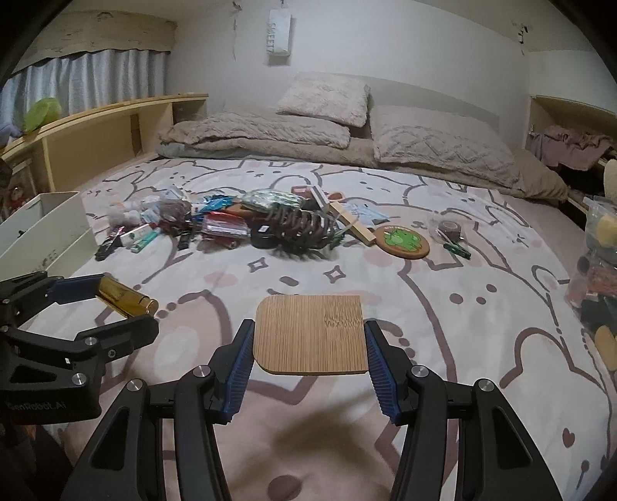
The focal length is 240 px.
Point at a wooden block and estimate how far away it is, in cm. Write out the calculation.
Location: (303, 334)
Edge pixels: (254, 334), (364, 334)
Apparent size = 364 - 254 = 110 px
Actual size: about 5.3 cm
Depth = focal length * actual size / apparent size = 240 * 5.3 / 110 = 11.6 cm
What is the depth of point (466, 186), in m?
0.667
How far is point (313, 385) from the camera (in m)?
0.172
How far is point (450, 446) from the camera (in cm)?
11.9
